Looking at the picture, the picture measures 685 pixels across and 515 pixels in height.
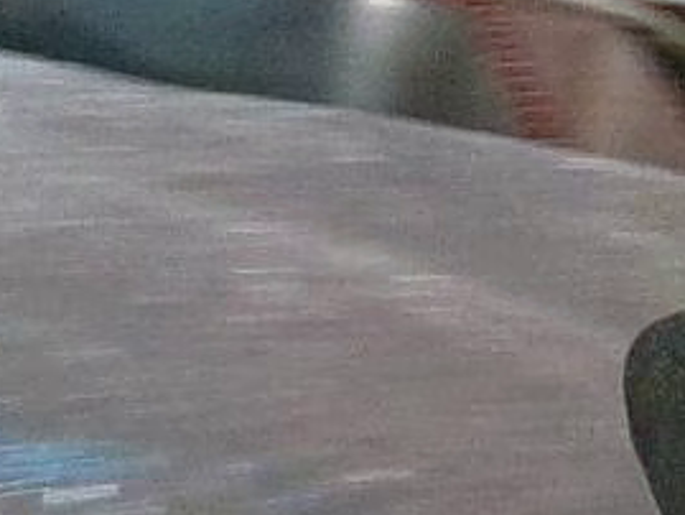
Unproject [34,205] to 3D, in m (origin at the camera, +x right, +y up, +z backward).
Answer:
(-0.076, 0.013, -0.246)

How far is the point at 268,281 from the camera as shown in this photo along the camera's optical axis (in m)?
0.234

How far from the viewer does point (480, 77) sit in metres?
0.539

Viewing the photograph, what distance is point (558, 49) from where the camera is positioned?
1.783 ft

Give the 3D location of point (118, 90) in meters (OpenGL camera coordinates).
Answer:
(-0.069, 0.051, -0.312)

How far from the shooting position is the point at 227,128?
299 mm

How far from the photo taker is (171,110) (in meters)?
0.304

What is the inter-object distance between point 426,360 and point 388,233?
49 mm

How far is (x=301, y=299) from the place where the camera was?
230mm

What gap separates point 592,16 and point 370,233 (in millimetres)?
389

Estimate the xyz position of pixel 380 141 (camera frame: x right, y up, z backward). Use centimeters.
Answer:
(1.0, 3.4, -30.8)

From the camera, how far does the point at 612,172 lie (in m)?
0.326

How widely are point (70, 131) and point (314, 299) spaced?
0.098 metres

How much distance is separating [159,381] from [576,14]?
0.461 metres

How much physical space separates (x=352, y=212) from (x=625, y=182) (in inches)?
3.87

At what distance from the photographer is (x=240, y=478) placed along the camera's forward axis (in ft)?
0.630

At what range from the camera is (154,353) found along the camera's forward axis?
0.689 ft
